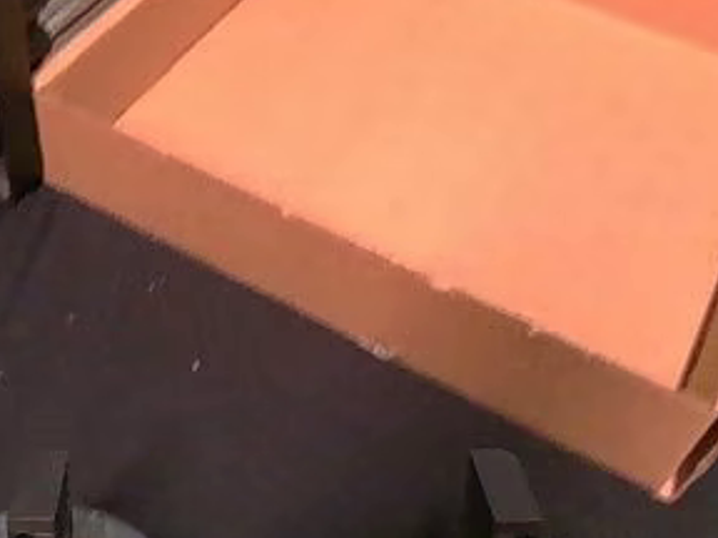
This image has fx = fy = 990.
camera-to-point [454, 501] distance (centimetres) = 24.6
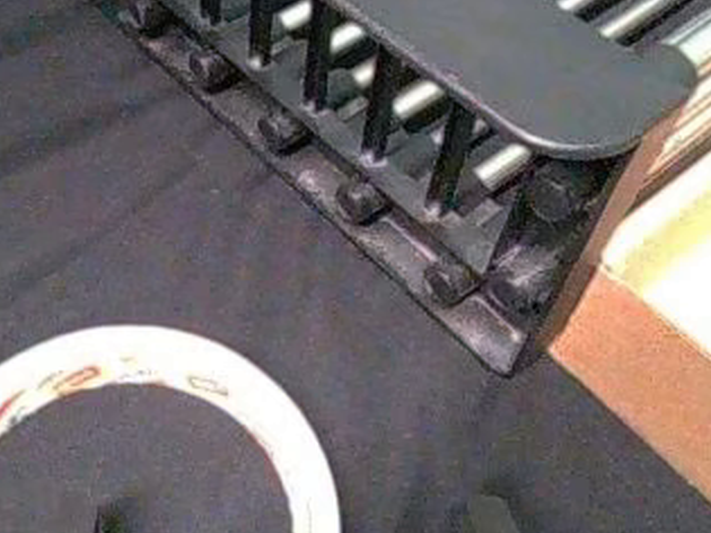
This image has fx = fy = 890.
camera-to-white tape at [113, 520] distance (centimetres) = 18.6
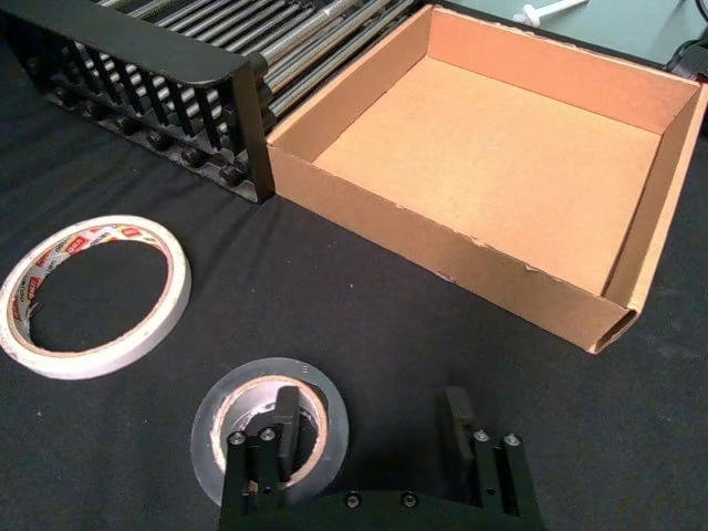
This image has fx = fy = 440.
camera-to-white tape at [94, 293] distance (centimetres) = 22.6
